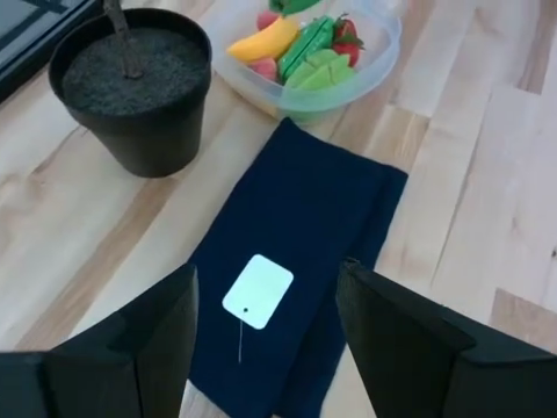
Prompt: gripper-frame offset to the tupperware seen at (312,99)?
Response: right by 62 mm; up by 37 mm; forward by 247 mm

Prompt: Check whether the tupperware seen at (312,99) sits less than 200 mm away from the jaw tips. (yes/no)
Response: no

